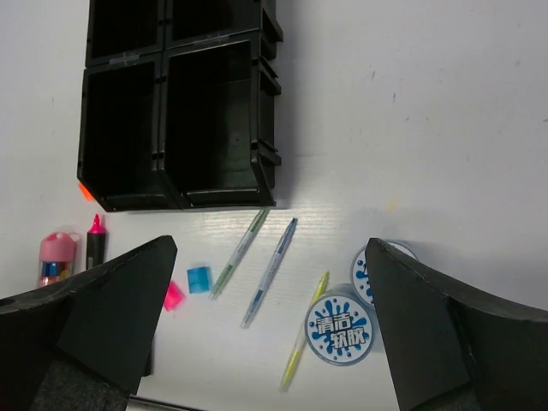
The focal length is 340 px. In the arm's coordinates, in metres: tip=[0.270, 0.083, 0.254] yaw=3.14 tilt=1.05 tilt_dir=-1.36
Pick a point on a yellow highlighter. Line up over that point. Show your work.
Yellow highlighter: at (292, 366)
Going straight down, the gripper lands at: (351, 248)
Gap right in the image ≈ -0.071 m
Gap up in the image ≈ -0.132 m
Image right, in the arm's axes = (cos(yaw), sin(yaw)) = (cos(3.14), sin(3.14)) = (-1.000, 0.002)
Image up, in the arm's axes = (-sin(yaw), cos(yaw)) = (-0.002, -1.000)
Move = gap right * image right + gap up * image up = -0.071 * (-1.000, 0.002) + (-0.132) * (-0.002, -1.000) = (0.071, 0.132) m
Goal = tip + move = (0.270, 0.083) + (0.071, 0.132) = (0.341, 0.215) m
Length of the move = sqrt(0.071^2 + 0.132^2) = 0.150 m
Already lined up (within 0.02 m)? 0.150 >= 0.02, so no
